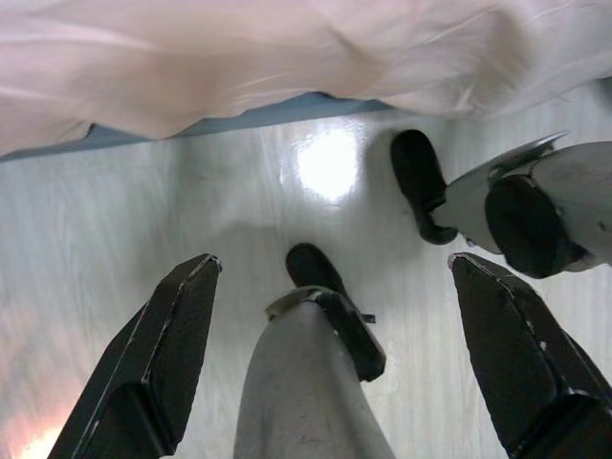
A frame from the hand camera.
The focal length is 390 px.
**Locate a pale glossy floor and estimate the distance from the camera (millimetres).**
(144, 221), 618 mm

**Give the pixel coordinates of the bed sheet.**
(287, 56)

**What is the distance between the camera and the surface at (242, 197) (millimetres)? Number only.**
620

**Less than 900 mm from the camera: is that where the surface at (400, 217) is?**
yes

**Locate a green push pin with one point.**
not in frame

